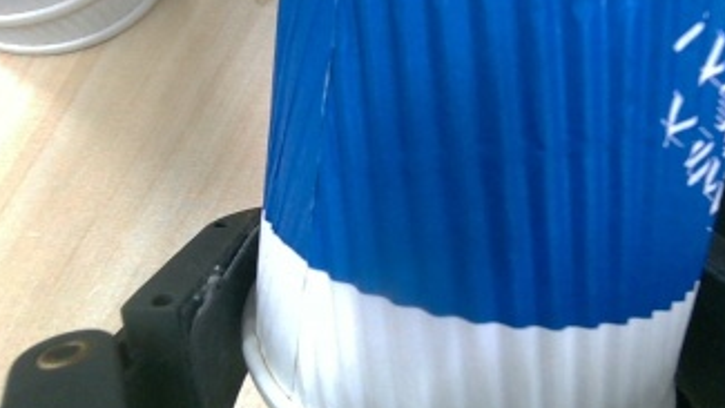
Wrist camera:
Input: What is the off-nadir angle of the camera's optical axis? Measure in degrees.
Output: 16°
